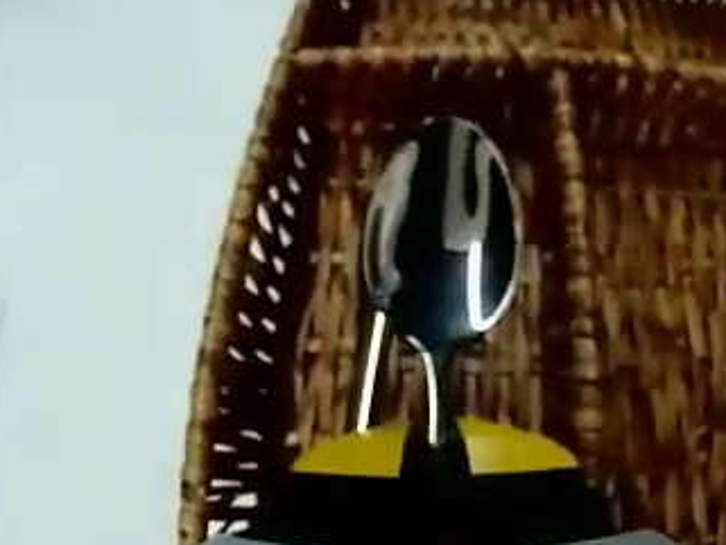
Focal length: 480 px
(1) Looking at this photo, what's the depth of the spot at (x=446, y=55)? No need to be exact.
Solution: Looks like 12 centimetres.
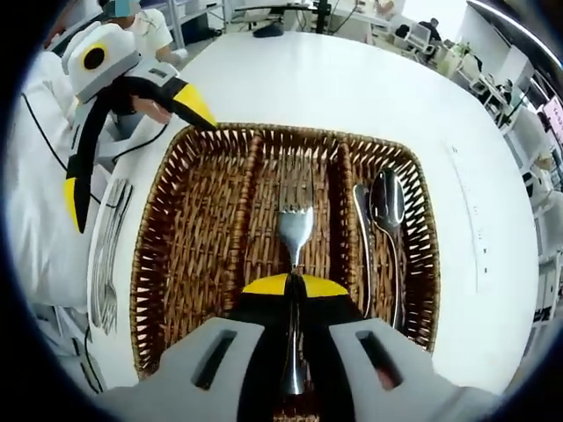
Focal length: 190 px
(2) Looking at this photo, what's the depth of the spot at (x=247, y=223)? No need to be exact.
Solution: Looks like 20 centimetres.
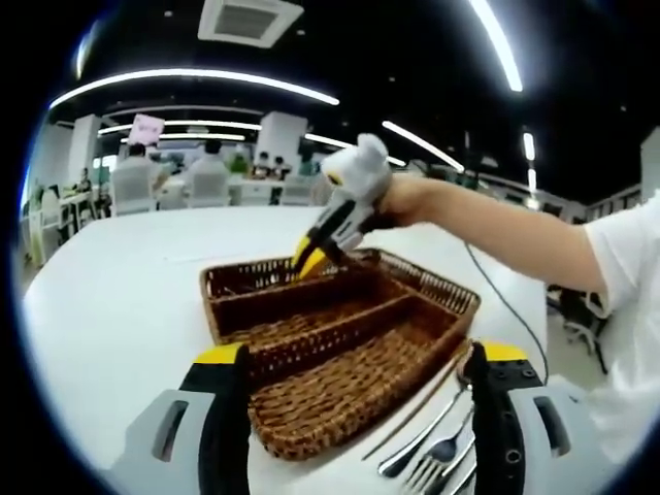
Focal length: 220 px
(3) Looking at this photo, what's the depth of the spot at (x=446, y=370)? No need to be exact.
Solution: Looks like 21 centimetres.
